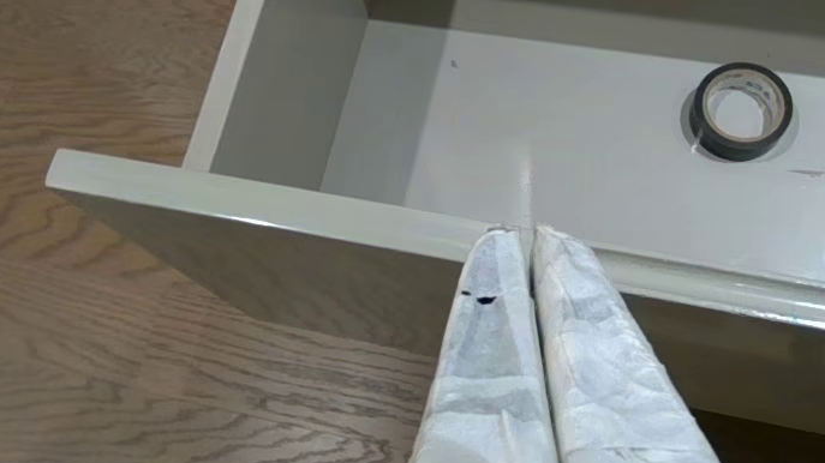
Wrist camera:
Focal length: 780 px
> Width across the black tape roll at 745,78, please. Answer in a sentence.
In reality, the black tape roll at 745,78 is 0.063 m wide.
